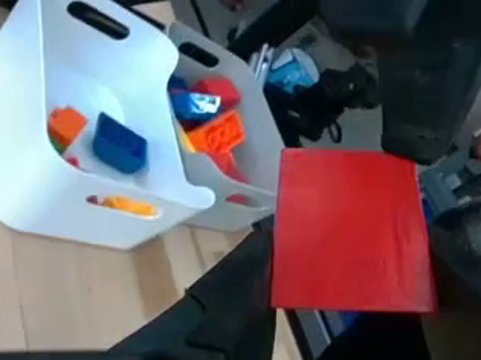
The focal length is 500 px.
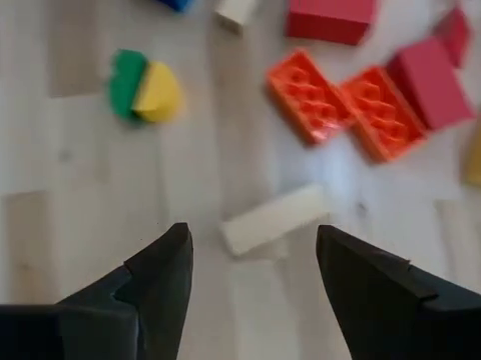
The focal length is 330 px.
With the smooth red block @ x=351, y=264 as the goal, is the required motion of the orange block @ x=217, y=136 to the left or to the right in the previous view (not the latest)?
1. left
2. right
2.
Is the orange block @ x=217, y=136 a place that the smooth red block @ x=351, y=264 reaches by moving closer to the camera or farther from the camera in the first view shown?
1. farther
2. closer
1.
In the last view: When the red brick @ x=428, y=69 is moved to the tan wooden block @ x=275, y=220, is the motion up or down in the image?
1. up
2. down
2.
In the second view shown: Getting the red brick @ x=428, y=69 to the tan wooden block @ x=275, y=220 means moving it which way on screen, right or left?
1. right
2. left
2.
